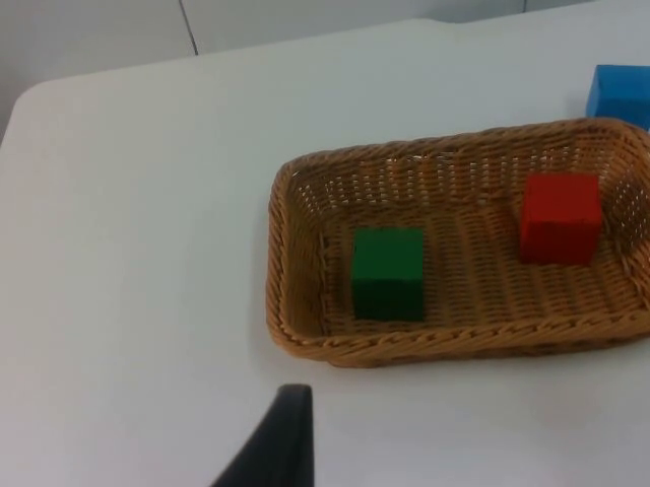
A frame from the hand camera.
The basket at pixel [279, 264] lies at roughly 43.8 cm from the camera.
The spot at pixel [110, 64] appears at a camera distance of 73.4 cm.
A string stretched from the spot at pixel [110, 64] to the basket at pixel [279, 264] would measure 43.4 cm.
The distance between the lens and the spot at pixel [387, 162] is 50.6 cm.
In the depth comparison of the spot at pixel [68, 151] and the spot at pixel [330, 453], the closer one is the spot at pixel [330, 453].
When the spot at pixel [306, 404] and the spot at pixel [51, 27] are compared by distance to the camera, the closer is the spot at pixel [306, 404].
